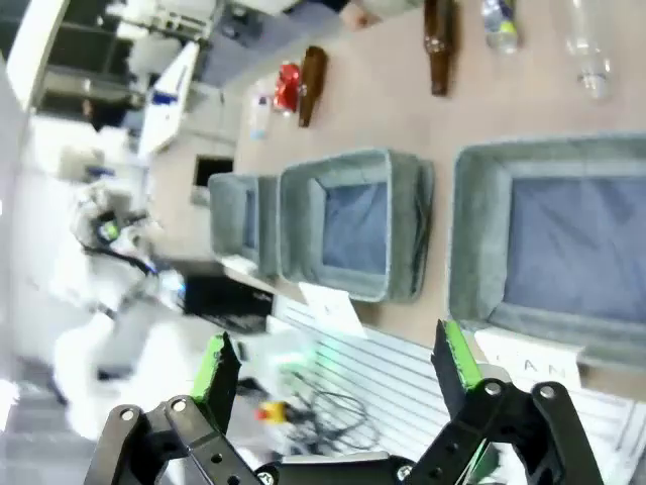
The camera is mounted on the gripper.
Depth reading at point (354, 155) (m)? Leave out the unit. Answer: 0.551
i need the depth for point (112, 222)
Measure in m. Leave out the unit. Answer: 0.760
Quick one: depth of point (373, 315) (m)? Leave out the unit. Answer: 0.631
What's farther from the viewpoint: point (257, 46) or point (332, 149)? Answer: point (257, 46)
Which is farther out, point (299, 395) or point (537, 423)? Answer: point (299, 395)
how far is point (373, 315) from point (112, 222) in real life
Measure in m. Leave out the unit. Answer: 0.615
